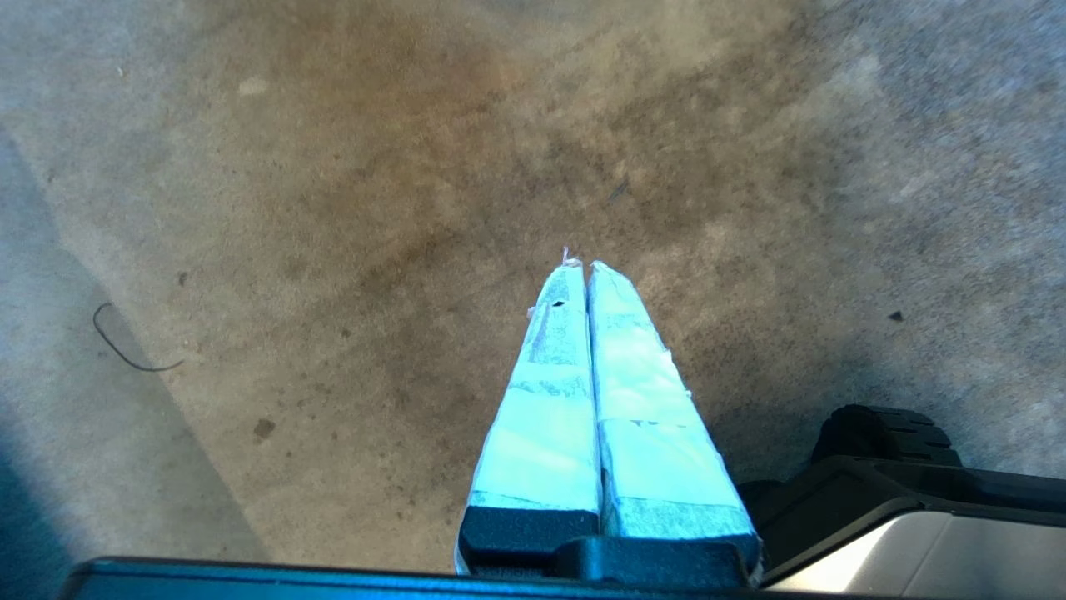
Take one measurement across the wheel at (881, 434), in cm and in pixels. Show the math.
True size: about 11.0 cm
Edges: (820, 433), (946, 436)
Size in pixels = sqrt((946 - 820)^2 + (436 - 433)^2) = 126 px
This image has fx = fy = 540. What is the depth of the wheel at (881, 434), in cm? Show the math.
Distance from the camera = focal length * true size / size in pixels = 540 * 11.0 / 126 = 47.1 cm
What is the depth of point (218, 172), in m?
0.530
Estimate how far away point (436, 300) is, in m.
0.544
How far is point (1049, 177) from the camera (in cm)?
52.5
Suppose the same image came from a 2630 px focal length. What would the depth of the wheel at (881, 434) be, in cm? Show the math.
Distance from the camera = focal length * true size / size in pixels = 2630 * 11.0 / 126 = 229.6 cm
